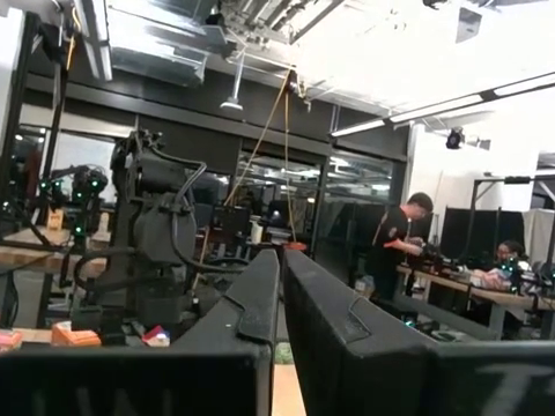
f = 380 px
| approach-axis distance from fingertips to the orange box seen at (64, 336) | 0.27 metres. |
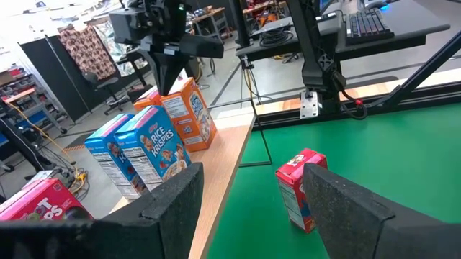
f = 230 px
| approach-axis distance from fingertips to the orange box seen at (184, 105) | 0.29 metres. |
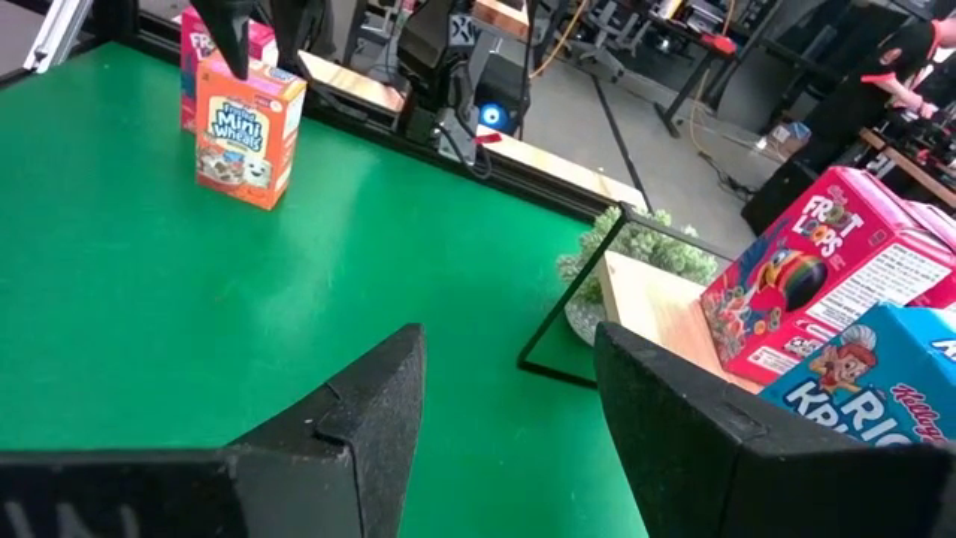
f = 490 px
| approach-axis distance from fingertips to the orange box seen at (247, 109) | 0.33 metres. |
